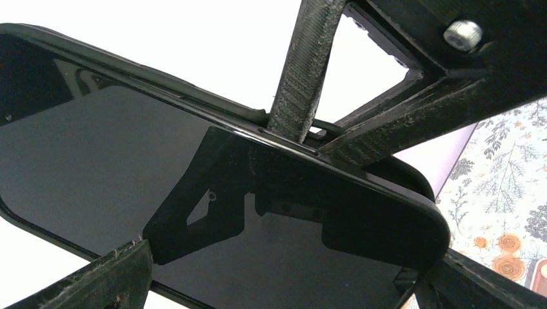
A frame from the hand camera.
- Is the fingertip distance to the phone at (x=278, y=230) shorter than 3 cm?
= Yes.
